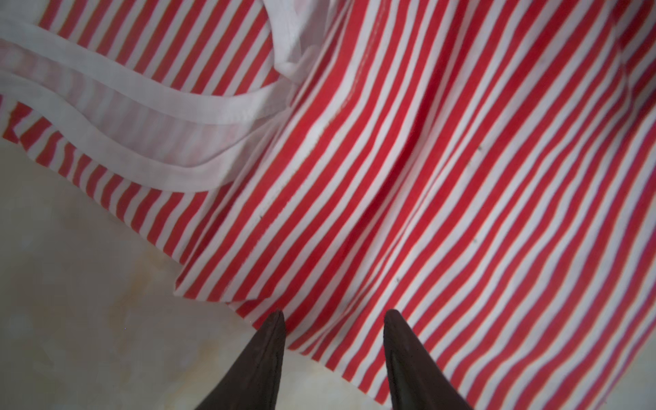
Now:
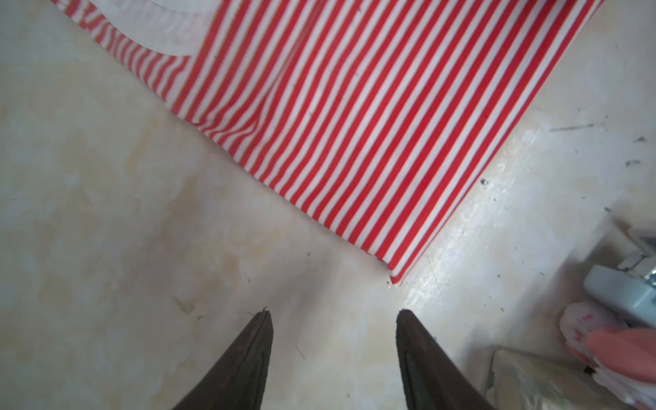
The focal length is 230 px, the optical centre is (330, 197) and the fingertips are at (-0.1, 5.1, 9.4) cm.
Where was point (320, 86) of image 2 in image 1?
[415, 251]
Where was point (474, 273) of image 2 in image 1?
out of view
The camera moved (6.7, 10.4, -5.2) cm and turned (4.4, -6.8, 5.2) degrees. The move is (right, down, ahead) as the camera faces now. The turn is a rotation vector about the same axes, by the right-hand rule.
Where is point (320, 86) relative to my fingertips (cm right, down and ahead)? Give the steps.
In image 1: (415, 251)
Lens distortion: small
Corrected for the turn = (415, 251) rotated by (-4.4, 6.8, -5.2) degrees = (456, 264)
Shift in y = 264 − 86 = 178 px
Pixels from centre = 264 − 197 = 67 px
Depth = (focal length × move down − pixels from centre × move ahead) ÷ shift = (230 × 10.4 − 67 × (-5.2)) ÷ 178 = (2392 − (-348.4)) ÷ 178 = 2740.4 ÷ 178 = 15.4 cm
Right of the camera ≈ -0.7 cm
Down from the camera ≈ -6.9 cm
From the fingertips = (right, down, depth) − fingertips = (-0.7, -6.9, 15.4) − (-0.1, 5.1, 9.4) = (-0.6, -12.0, 6.0) cm
Would the fingertips close on that exact spot? no
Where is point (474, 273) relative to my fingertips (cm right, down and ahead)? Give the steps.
In image 1: out of view, so can't triangulate
Depth by eye ≈ 15.8 cm
Right of the camera ≈ 9.9 cm
Down from the camera ≈ 4.9 cm
From the fingertips = (right, down, depth) − fingertips = (9.9, 4.9, 15.8) − (-0.1, 5.1, 9.4) = (10.0, -0.2, 6.4) cm
Would the fingertips close on that exact spot? no
